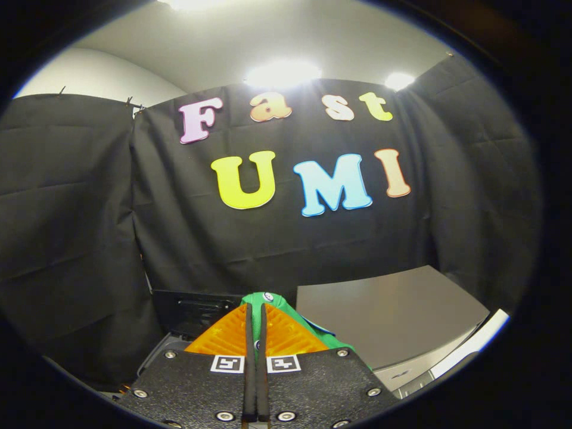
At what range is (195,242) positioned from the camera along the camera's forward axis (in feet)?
2.871

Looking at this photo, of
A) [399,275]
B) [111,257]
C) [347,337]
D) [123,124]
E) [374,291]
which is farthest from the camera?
[123,124]

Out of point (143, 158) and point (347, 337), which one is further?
point (143, 158)

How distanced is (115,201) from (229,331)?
38.80 inches

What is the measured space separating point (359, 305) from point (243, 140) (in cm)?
95.7

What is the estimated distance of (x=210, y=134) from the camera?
90.3cm

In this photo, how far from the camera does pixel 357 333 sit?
0.822 ft

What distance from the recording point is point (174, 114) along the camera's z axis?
2.832ft

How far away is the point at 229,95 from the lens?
0.915m

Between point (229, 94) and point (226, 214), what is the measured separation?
0.824 m

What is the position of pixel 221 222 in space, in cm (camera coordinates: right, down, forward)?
(-31.0, 4.3, 90.3)

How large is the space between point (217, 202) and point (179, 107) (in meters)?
0.730

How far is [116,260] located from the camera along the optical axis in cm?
61.7

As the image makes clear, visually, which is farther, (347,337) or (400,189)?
(400,189)

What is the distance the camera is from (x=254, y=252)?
920mm

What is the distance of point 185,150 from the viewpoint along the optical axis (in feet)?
2.845

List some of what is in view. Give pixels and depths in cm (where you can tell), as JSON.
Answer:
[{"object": "black cloth wall", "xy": [70, 226]}, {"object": "washing machine", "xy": [386, 313], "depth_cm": 28.5}, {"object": "green garment", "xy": [325, 337]}, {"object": "dark boxy panel", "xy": [189, 310], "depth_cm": 42.8}]

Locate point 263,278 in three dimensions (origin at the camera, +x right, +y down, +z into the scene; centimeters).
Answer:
(-10.8, 36.5, 91.7)
